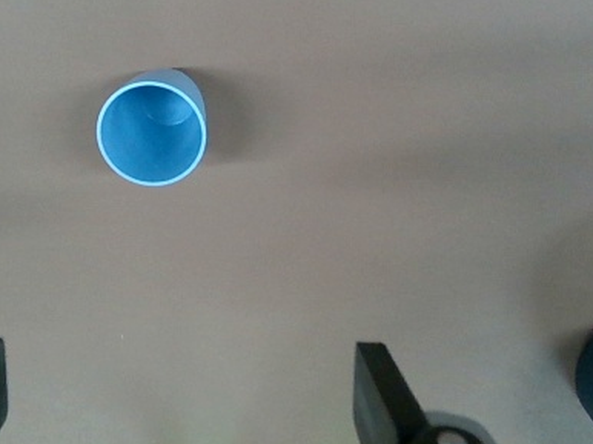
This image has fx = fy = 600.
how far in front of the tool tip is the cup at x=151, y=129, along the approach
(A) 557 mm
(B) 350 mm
B
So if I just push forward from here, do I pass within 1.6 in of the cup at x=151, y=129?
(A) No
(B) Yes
A
